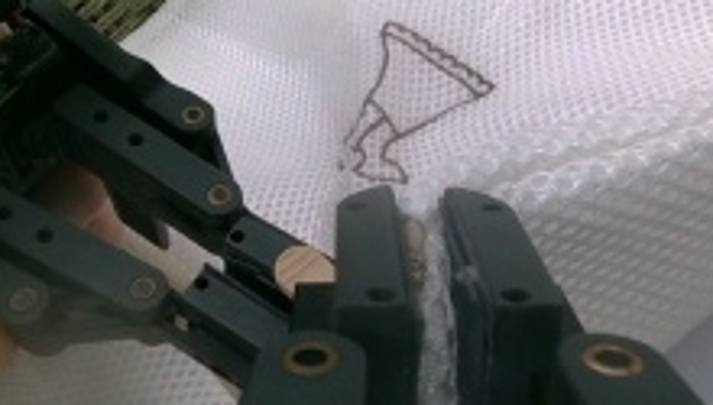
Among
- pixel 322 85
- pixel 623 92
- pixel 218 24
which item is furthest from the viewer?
pixel 218 24

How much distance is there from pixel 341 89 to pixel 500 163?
6.15 inches

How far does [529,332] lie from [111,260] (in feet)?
0.319

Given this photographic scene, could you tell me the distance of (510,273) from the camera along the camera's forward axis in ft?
0.271

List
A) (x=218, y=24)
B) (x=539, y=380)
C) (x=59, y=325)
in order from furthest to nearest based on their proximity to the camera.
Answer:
(x=218, y=24), (x=59, y=325), (x=539, y=380)

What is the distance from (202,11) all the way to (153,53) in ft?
0.106

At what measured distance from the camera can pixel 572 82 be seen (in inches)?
9.69

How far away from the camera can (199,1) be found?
0.358m

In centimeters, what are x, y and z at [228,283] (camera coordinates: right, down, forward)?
(-2.8, 1.7, 15.1)

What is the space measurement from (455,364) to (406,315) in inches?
0.49

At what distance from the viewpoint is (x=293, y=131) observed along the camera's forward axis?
0.285m

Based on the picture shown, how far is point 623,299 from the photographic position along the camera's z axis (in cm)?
14.9

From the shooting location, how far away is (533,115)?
24.2cm

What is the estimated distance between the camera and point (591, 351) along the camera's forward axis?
0.070 meters

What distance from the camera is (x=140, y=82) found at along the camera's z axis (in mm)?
164

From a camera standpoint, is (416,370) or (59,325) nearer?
(416,370)

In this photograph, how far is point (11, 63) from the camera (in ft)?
0.507

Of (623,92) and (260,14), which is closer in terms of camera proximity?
(623,92)

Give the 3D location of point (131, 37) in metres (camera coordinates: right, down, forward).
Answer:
(-0.118, -0.087, 0.369)

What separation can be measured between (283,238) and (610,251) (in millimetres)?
68

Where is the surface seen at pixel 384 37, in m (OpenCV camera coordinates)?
(0.011, -0.068, 0.289)

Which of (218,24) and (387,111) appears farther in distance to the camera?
(218,24)

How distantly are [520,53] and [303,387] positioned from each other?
22.3 centimetres
